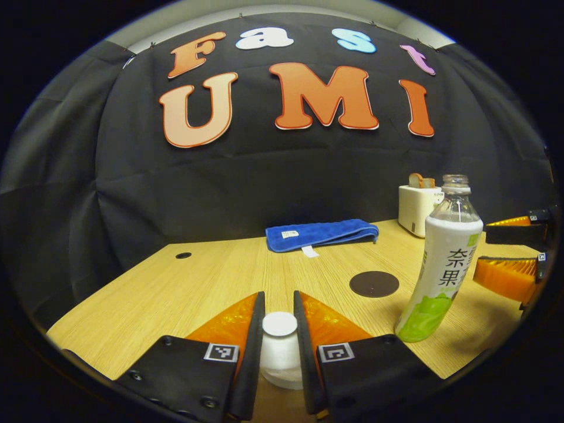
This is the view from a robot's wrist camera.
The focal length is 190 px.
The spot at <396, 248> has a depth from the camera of 17 inches.
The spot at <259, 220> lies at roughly 26 inches from the camera.
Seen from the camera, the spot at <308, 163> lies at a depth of 24 inches.
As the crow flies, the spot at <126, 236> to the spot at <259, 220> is 22 inches.
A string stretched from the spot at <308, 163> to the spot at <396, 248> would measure 16 inches.
